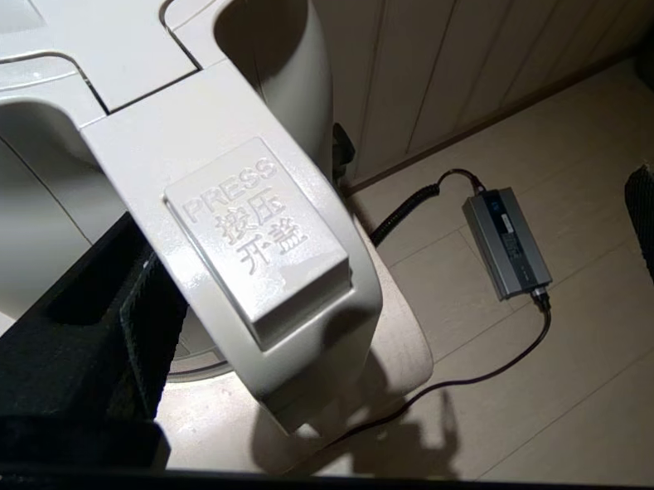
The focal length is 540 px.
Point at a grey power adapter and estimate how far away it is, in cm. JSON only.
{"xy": [498, 227], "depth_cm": 110.1}
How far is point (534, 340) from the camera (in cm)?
105.4
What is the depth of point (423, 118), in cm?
104.9
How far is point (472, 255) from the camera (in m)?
1.121
